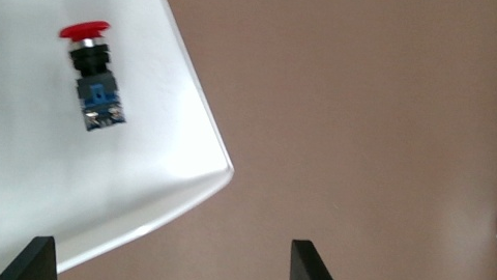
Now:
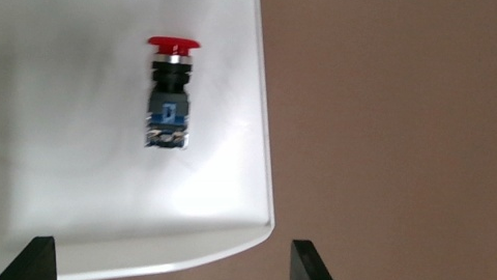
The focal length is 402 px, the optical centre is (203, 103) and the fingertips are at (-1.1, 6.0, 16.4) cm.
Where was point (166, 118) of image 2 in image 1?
[97, 99]
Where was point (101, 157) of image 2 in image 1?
[52, 154]
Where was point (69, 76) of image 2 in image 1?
out of view
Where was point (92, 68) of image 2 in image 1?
[17, 78]
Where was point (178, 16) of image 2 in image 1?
[81, 4]
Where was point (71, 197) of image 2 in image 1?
[37, 200]
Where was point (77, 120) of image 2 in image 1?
[18, 129]
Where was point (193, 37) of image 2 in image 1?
[99, 19]
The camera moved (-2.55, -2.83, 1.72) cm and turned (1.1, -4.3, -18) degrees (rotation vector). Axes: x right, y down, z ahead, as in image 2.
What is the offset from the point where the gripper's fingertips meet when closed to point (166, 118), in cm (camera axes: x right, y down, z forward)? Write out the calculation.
In image 1: (97, 99)
Lens distortion: small
With the camera's turn undone = (97, 99) rotated by (-1.1, 4.3, 18) degrees = (133, 79)
Disparity in y = 79 − 118 = -39 px
Pixels from centre = 79 − 103 = -24 px
Depth = (focal length × move down − pixels from centre × move ahead) / disparity = (402 × (-2.83) − (-24) × 1.72) / (-39) = (-1137.66 − (-41.28)) / (-39) = -1096.38 / (-39) = 28.1 cm
Right of the camera = (x − centre x) × depth / focal length = (166 − 203) × 28.1 / 402 = -2.6 cm
Down from the camera = (y − centre y) × depth / focal length = (118 − 103) × 28.1 / 402 = 1.0 cm
From the fingertips = (right, down, depth) − fingertips = (-2.6, 1.0, 28.1) − (-1.1, 6.0, 16.4) = (-1.5, -5.0, 11.7) cm
Between the fingers? no
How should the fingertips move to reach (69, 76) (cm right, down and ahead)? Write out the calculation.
In image 1: out of view, so can't triangulate
Depth ≈ 30.9 cm
Right of the camera = (x − centre x) × depth / focal length = (69 − 203) × 30.9 / 402 = -10.3 cm
Down from the camera = (y − centre y) × depth / focal length = (76 − 103) × 30.9 / 402 = -2.1 cm
From the fingertips = (right, down, depth) − fingertips = (-10.3, -2.1, 30.9) − (-1.1, 6.0, 16.4) = (-9.2, -8.1, 14.5) cm
Between the fingers? no
